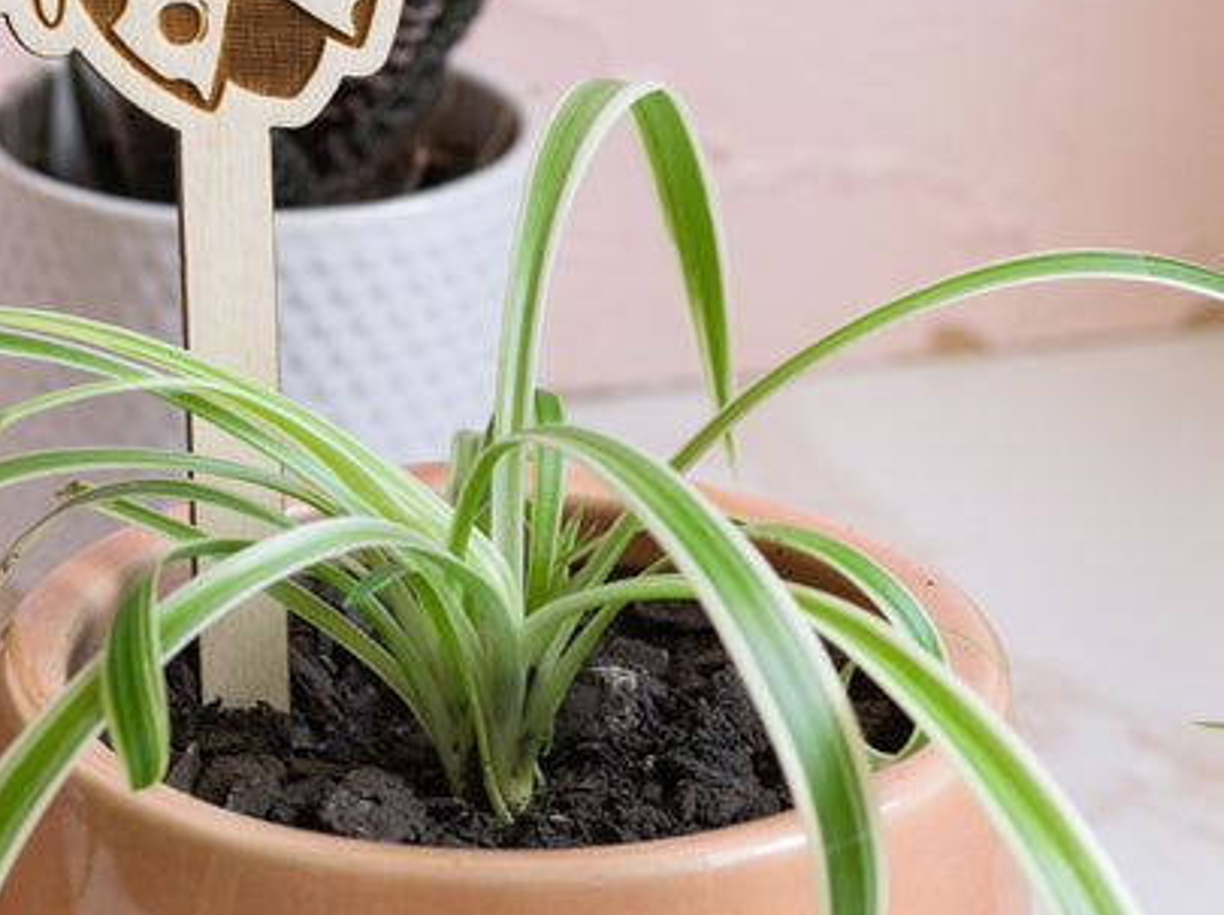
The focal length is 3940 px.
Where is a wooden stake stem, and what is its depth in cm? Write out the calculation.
Position in the image: (240, 345)
Opposite edges: (228, 104), (246, 708)
Apparent size = √((246 - 228)² + (708 - 104)²) = 604 px
Real size ≈ 7.1 cm
Distance = focal length × real size / apparent size = 3940 × 7.1 / 604 = 46.3 cm
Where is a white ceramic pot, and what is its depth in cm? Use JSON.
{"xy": [336, 294], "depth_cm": 62.9}
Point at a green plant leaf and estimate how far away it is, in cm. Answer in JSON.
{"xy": [778, 699], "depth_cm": 38.2}
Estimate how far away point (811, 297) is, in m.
0.803
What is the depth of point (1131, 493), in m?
0.734
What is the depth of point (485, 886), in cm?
41.0
